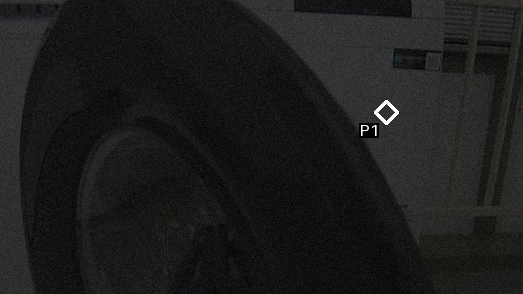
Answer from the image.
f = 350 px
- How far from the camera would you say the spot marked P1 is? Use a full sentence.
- From where the picture was taken, the spot marked P1 is about 49.2 cm away.
